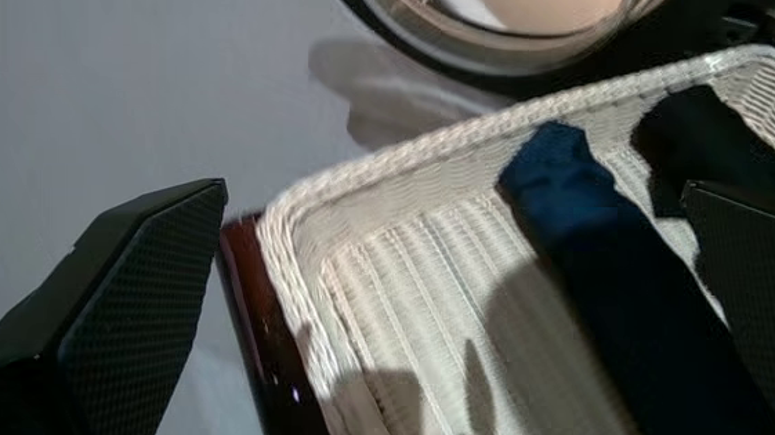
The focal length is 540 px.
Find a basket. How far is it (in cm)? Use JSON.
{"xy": [449, 358], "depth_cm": 34.1}
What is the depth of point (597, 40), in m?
0.416
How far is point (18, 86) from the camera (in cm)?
92.0
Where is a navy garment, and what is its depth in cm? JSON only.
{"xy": [702, 413], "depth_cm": 29.6}
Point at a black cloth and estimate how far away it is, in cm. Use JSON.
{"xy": [692, 137], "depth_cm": 39.8}
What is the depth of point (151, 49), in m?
0.954
